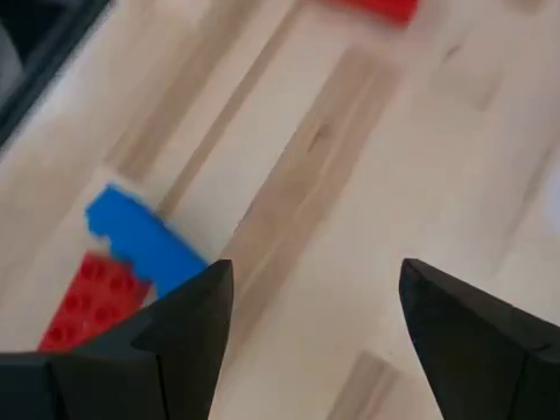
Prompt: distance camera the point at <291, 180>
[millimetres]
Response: 212 mm

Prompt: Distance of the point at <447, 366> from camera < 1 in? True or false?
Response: false

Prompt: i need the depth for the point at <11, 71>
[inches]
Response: 9.1 in

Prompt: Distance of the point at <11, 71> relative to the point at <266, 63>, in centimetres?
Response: 15.6 cm

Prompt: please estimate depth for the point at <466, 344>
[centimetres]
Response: 7.3 cm

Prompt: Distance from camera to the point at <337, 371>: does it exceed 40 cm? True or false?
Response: false

